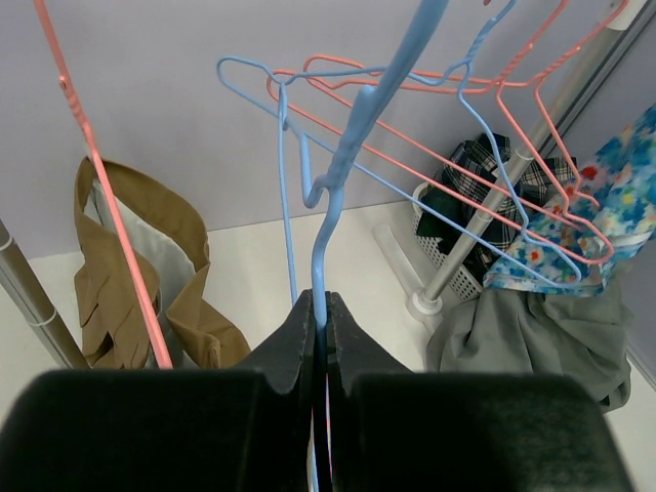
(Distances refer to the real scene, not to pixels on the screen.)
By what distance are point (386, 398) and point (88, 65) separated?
0.545 meters

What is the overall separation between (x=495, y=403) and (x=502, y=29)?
2.393 ft

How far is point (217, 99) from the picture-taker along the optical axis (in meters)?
0.538

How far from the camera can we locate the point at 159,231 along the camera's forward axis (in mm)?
424

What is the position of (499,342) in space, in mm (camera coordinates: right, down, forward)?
(254, 139, 595)

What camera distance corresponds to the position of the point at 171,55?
471mm

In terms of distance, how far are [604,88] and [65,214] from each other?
0.978m

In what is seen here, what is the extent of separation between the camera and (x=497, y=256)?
0.618 metres

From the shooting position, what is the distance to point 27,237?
608 mm

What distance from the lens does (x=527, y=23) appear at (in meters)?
0.623

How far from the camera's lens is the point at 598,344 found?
23.06 inches

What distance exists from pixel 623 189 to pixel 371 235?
0.447 metres

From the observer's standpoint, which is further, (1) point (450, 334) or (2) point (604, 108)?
(2) point (604, 108)

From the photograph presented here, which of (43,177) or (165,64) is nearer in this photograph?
(165,64)

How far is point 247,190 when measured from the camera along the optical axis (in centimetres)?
69.4

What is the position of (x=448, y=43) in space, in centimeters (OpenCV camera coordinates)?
(18.1, -31.3, 60.2)

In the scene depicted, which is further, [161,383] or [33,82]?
[33,82]

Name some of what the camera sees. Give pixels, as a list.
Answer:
- blue hanger (354, 139)
